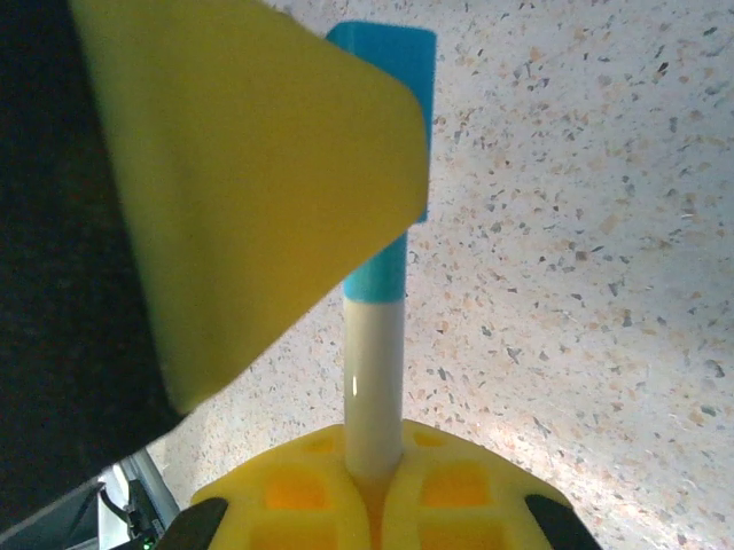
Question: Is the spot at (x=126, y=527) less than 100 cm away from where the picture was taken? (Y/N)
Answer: Y

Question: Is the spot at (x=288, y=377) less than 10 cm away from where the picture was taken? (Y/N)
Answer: N

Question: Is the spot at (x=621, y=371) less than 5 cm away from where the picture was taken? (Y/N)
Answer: N

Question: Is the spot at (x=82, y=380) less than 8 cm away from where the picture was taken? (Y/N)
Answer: Y

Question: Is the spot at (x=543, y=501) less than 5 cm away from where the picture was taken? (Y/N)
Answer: N

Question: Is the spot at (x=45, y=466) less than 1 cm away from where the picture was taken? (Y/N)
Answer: N

